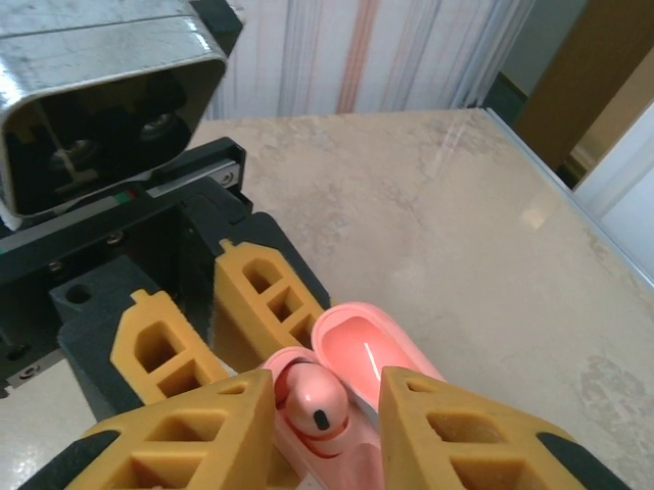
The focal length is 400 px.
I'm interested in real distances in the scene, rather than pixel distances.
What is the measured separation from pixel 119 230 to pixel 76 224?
1.1 centimetres

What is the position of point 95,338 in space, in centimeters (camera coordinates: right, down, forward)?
(-5.3, 2.2, 9.3)

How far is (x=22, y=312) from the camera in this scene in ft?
0.35

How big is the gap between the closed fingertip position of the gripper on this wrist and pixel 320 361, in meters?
0.01

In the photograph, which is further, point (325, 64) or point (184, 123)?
point (325, 64)

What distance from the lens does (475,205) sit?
0.55 metres

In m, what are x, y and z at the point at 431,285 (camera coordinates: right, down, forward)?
(0.118, 0.047, 0.444)

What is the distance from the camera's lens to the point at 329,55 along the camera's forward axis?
0.63m

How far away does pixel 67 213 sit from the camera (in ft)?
0.35

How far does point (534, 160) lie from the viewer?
0.65 m

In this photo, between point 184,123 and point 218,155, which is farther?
point 218,155

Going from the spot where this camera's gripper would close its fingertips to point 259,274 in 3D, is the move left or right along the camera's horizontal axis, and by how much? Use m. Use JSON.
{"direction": "left", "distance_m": 0.021}

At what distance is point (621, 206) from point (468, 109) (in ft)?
0.95

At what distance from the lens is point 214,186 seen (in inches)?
5.20

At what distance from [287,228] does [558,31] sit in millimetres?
2589

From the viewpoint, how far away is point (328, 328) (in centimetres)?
10.4

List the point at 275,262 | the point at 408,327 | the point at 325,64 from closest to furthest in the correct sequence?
1. the point at 275,262
2. the point at 408,327
3. the point at 325,64

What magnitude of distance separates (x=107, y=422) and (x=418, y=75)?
745 mm

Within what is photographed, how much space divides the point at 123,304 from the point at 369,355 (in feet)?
0.21

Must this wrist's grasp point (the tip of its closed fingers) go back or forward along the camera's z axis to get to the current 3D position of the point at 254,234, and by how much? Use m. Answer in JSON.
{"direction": "forward", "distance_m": 0.034}

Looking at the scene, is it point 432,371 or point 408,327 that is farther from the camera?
point 408,327

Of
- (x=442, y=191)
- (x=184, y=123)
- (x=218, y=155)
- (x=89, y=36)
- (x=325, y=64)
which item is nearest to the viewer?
(x=89, y=36)

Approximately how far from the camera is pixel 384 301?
16.56 inches

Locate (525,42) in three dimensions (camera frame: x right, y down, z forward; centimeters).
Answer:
(127.0, -126.5, 251.9)

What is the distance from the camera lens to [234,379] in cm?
8.5

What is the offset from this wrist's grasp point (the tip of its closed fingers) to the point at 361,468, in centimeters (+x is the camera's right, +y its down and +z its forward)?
(0.8, 2.1, 0.4)

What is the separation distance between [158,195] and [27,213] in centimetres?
3.9
